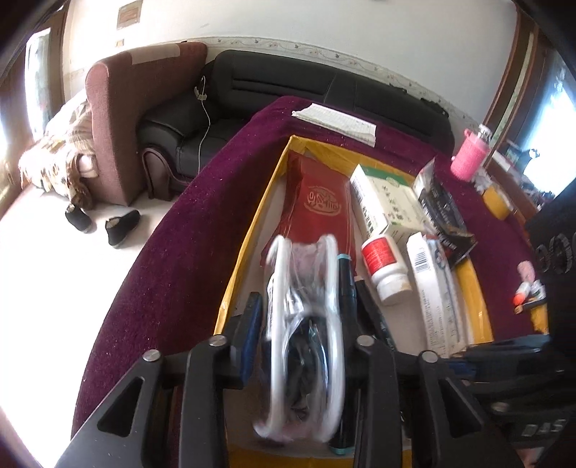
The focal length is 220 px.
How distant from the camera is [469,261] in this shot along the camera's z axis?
17.9 centimetres

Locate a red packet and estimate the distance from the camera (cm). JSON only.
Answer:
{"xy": [320, 205], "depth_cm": 19.6}

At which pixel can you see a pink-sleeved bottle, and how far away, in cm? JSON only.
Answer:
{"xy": [468, 158], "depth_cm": 43.1}

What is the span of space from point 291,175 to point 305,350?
19.2cm

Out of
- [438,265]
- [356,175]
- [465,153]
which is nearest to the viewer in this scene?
[438,265]

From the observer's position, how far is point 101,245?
890 mm

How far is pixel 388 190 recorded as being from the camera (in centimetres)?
21.5

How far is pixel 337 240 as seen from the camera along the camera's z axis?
0.180 m

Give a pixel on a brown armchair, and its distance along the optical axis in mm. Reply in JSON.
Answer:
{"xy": [119, 119], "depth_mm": 690}

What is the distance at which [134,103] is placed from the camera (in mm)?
725

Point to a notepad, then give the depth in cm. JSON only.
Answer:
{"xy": [335, 122], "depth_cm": 44.0}

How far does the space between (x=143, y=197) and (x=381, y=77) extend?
6.024 ft

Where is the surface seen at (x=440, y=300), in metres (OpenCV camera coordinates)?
(0.127, 0.048, 0.149)

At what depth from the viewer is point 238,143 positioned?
291 millimetres

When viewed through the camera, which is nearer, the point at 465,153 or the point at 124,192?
the point at 465,153

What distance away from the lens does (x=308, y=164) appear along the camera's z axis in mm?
234

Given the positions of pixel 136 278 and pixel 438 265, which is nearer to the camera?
pixel 136 278

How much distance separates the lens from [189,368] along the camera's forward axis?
0.060 m

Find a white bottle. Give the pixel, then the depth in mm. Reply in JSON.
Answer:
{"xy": [387, 266], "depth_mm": 162}

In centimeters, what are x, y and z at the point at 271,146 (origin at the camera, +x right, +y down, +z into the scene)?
(-2.4, -13.8, 29.2)

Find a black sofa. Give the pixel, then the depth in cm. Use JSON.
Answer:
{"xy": [288, 90], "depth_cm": 114.2}

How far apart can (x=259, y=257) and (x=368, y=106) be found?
144.0 cm

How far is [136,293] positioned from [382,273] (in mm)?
186
